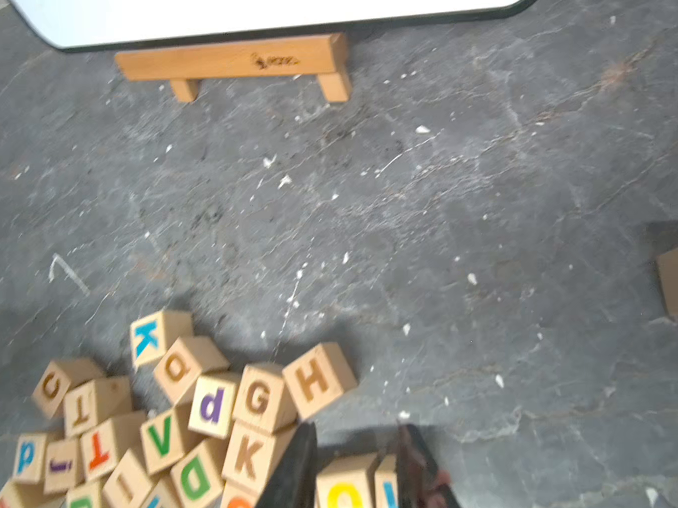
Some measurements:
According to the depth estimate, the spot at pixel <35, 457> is 26 centimetres from the camera.
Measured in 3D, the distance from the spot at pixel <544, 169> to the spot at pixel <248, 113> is 24 centimetres.
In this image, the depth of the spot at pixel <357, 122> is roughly 26 centimetres.
